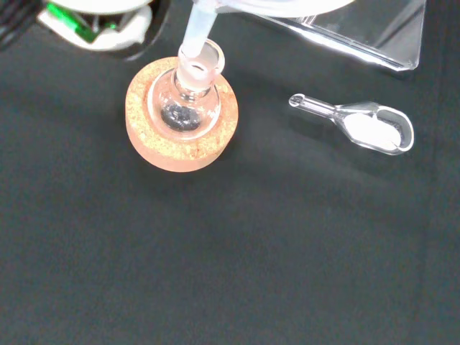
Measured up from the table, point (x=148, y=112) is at 2.9 centimetres.
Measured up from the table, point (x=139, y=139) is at 2.5 centimetres.
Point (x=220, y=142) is 2.8 centimetres above the table.
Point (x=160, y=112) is 3.0 centimetres above the table.
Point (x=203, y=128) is 3.0 centimetres above the table.
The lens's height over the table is 30.7 centimetres.
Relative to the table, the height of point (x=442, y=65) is 0.0 centimetres.
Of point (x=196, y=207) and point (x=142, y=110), point (x=142, y=110) is higher.
